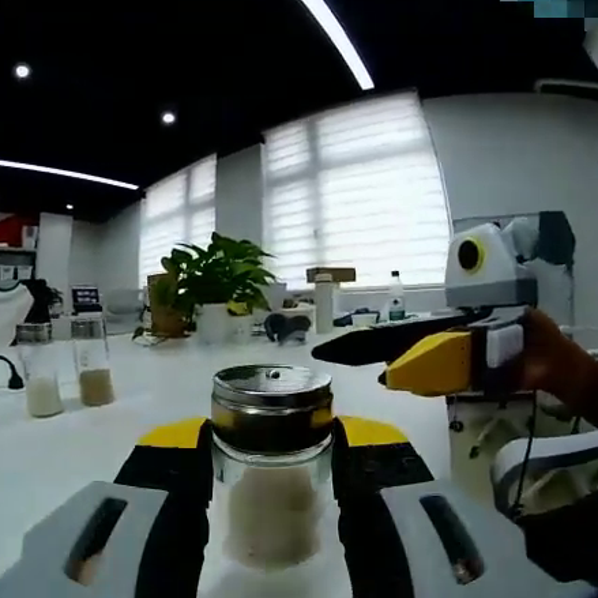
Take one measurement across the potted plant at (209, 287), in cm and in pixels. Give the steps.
Physical span ≈ 33.8 cm
Edge pixels: (180, 311), (260, 247)
Apparent span = √((260 - 180)² + (311 - 247)²) = 102 px
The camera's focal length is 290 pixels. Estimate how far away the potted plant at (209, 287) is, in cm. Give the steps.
Depth = focal length × physical span / apparent span = 290 × 33.8 / 102 = 96.1 cm
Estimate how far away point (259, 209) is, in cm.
286.3
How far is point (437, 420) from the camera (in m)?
0.26
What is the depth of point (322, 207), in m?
2.51
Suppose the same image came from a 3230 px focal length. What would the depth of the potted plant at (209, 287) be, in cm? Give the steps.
Depth = focal length × physical span / apparent span = 3230 × 33.8 / 102 = 1070.3 cm
